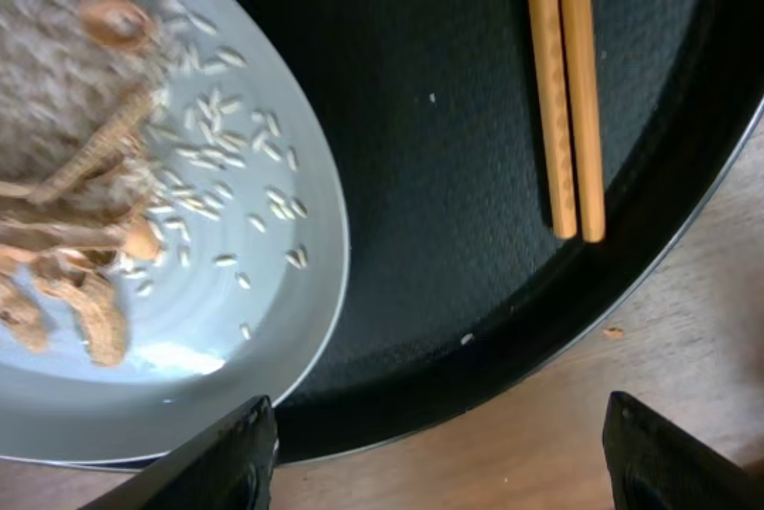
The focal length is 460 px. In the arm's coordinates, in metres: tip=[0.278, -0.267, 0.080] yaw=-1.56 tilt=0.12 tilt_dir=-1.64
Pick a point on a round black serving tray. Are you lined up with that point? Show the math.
Round black serving tray: at (457, 242)
Spot straight below the gripper: (415, 245)
Error right in the picture ~ 0.015 m
Error up in the picture ~ 0.001 m
Picture right, in the arm's axes = (cos(yaw), sin(yaw)) = (cos(-1.56), sin(-1.56)) = (0.011, -1.000)
Picture up, in the arm's axes = (-sin(yaw), cos(yaw)) = (1.000, 0.011)
Move = error right * picture right + error up * picture up = 0.015 * (0.011, -1.000) + 0.001 * (1.000, 0.011) = (0.001, -0.015) m
New position = tip + move = (0.278, -0.267) + (0.001, -0.015) = (0.279, -0.282) m
Distance to move = sqrt(0.001**2 + (-0.015)**2) = 0.015 m
Lined up (within 0.02 m)? 0.015 < 0.02, so yes
